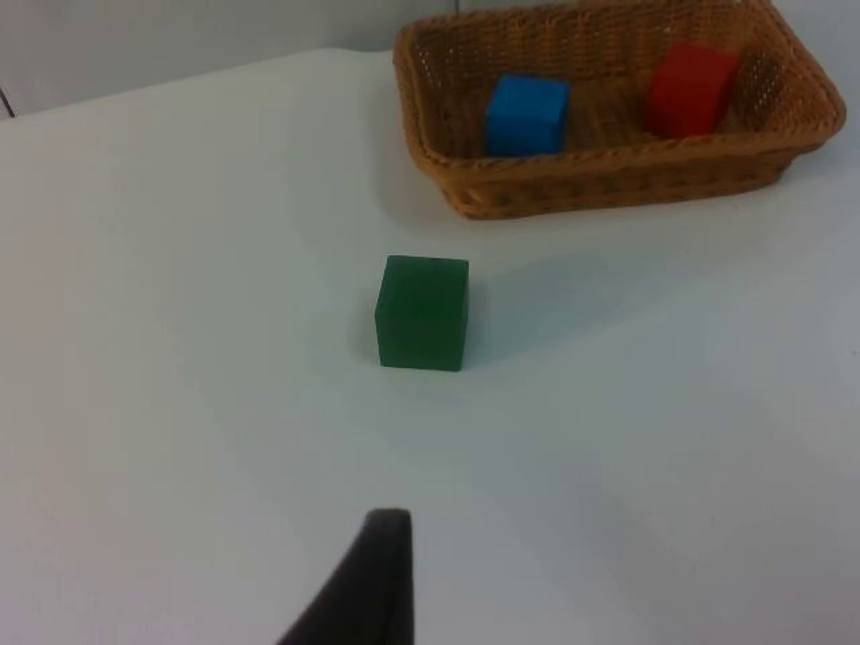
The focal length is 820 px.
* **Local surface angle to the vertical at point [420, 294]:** 88°
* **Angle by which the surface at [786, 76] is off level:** 72°
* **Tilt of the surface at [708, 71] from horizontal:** 2°
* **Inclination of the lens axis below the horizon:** 49°
